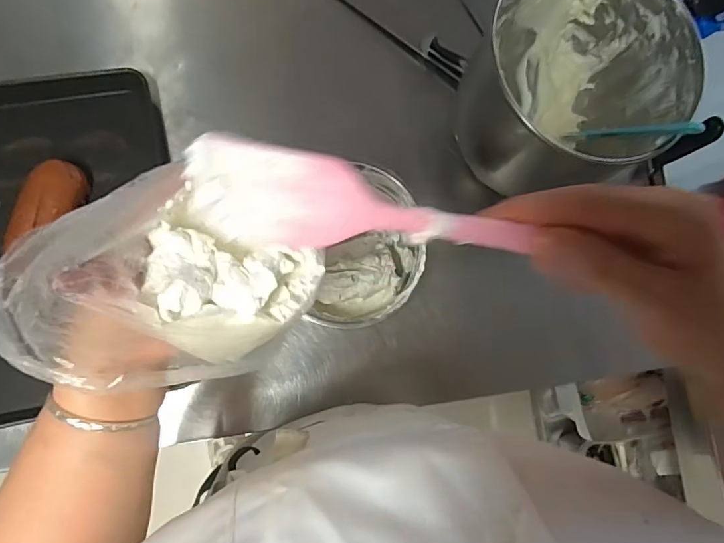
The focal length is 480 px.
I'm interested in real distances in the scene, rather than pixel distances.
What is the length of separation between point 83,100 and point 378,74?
384mm

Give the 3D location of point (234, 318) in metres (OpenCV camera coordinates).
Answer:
(-0.061, 0.023, 0.228)

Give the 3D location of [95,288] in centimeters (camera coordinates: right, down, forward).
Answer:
(-11.1, 0.8, 19.9)

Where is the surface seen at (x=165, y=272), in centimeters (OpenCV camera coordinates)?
(-9.3, 0.1, 22.8)

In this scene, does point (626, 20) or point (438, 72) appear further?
point (438, 72)

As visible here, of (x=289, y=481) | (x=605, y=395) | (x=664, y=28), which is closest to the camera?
(x=289, y=481)

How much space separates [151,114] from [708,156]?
139.4 centimetres

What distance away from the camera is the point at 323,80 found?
29.13 inches

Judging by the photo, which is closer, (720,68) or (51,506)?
(51,506)

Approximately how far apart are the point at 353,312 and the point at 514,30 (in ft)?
1.283

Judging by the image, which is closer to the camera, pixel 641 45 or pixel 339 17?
pixel 641 45

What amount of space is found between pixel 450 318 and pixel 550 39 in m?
0.366

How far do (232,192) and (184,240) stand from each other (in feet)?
0.254

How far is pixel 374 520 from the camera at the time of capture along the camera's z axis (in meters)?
0.222

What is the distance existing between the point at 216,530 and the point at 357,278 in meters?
0.372

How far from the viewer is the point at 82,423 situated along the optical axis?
275mm

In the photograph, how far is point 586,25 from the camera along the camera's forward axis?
1.999 ft

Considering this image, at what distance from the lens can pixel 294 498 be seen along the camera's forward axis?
0.231m

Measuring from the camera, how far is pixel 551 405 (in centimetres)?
133.9

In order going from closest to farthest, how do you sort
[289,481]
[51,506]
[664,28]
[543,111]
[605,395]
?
[289,481] → [51,506] → [664,28] → [543,111] → [605,395]

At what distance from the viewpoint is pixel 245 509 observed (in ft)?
0.754

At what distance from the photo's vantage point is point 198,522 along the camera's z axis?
22.9cm

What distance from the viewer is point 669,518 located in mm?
237
